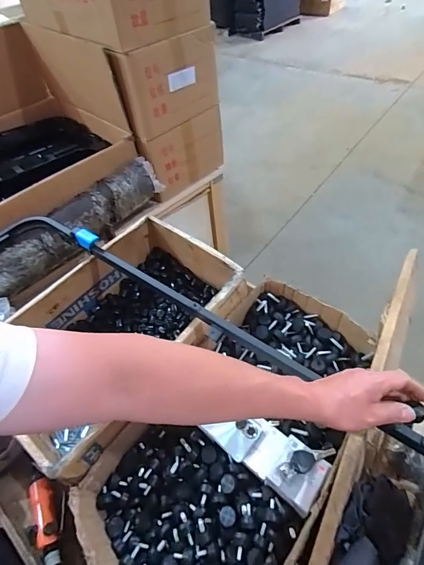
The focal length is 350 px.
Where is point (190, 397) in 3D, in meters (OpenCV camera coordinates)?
(-0.024, 0.129, 0.416)

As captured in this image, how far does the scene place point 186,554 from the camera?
1.977 ft

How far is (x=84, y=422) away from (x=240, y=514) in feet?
1.247

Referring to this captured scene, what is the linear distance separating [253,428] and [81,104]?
122.1cm

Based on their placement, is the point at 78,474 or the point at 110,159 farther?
the point at 110,159

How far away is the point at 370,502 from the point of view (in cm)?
52.8

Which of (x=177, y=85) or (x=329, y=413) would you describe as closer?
(x=329, y=413)

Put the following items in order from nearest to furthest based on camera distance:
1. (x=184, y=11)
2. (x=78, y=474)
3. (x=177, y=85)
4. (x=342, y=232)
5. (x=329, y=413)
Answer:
(x=329, y=413) < (x=78, y=474) < (x=184, y=11) < (x=177, y=85) < (x=342, y=232)

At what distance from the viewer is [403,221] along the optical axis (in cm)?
193.6

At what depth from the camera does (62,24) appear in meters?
0.956

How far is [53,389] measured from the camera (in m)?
0.346

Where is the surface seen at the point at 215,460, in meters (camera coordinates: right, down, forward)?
(0.009, 0.319, 0.671)

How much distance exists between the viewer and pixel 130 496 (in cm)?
66.0

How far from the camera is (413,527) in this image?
19.30 inches

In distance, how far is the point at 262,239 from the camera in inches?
81.60

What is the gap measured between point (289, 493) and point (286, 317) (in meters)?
0.352

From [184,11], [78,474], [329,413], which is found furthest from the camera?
[184,11]

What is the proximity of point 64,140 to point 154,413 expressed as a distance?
3.881ft

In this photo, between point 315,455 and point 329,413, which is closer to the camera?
point 329,413

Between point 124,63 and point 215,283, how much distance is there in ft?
2.204

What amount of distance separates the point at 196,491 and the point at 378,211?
1.930m

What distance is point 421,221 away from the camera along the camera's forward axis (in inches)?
75.61

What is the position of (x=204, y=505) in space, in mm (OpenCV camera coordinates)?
(-11, 374, 635)
